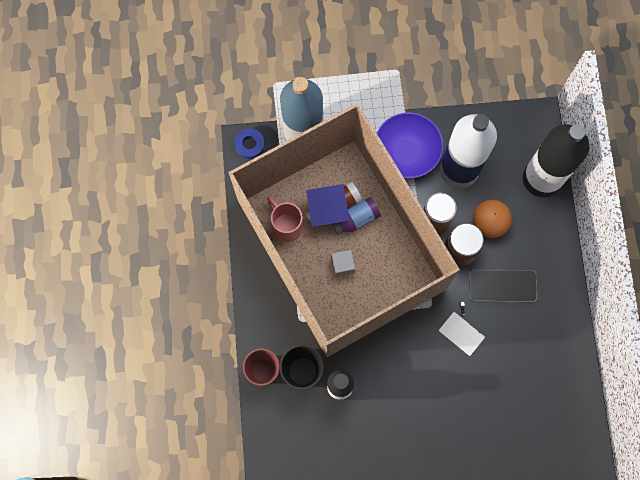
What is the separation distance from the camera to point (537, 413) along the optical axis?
203.9 centimetres

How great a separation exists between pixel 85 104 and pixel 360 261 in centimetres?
135.9

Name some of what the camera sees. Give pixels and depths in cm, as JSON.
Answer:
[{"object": "cup", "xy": [261, 367], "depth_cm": 206.1}, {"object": "mug", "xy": [286, 220], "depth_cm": 213.1}]

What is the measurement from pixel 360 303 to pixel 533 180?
1.507 feet

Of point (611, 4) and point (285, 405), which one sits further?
point (611, 4)

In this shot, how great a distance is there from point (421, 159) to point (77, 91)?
1.391 metres

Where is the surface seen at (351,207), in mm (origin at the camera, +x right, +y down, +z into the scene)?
(69, -71, 2102)

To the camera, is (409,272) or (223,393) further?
(223,393)

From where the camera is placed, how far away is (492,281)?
82.50 inches

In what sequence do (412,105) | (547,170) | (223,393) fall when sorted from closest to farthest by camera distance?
1. (547,170)
2. (223,393)
3. (412,105)

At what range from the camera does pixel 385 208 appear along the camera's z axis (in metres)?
2.140

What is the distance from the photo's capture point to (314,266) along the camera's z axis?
211.1cm

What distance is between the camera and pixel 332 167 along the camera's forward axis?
216.2 centimetres

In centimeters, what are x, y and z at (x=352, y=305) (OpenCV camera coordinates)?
(7.1, 14.2, 209.1)

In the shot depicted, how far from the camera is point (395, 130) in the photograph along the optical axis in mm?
2168

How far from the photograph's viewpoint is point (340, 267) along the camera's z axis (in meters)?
2.065

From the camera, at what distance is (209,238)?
2.967 m

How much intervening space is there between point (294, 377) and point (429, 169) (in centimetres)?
54.2
